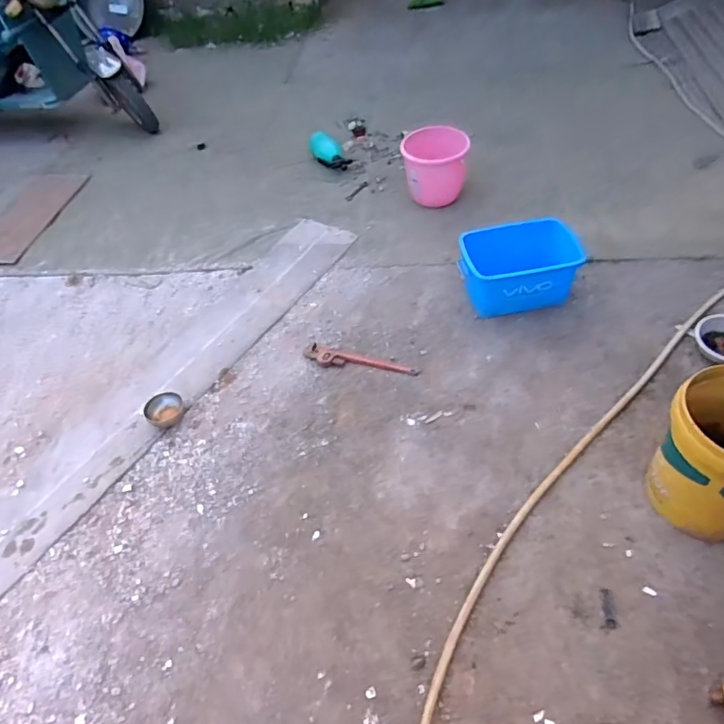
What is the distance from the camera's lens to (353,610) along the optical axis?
4.469 feet

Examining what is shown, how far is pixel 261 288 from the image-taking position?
2163 mm

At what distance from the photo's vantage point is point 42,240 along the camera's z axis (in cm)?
242.2

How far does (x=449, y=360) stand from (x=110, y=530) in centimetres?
118.5

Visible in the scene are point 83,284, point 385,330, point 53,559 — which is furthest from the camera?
point 83,284

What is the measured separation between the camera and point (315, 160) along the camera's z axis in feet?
8.74

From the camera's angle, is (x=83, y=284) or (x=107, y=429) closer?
(x=107, y=429)

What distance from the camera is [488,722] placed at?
1169 mm

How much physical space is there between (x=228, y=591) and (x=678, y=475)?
1.16 metres

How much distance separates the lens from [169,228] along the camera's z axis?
2.43 m

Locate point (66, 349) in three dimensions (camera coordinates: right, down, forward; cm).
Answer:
(-110.3, -4.7, 203.5)

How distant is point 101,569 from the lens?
147.4cm

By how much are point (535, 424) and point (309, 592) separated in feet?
2.78

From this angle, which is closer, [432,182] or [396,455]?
[396,455]

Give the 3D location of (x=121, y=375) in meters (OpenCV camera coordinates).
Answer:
(-0.855, 0.047, 1.940)

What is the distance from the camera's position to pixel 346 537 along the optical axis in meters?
1.49

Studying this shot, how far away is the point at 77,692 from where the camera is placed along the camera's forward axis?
1287mm

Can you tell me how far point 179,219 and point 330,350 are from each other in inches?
43.37

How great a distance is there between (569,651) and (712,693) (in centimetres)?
28.1

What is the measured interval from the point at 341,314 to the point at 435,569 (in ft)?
3.32

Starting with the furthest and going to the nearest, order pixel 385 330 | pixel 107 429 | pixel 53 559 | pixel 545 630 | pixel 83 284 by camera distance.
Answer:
pixel 83 284, pixel 385 330, pixel 107 429, pixel 53 559, pixel 545 630

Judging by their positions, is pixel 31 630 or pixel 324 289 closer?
pixel 31 630

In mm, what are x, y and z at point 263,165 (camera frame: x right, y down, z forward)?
(-479, -960, 2664)
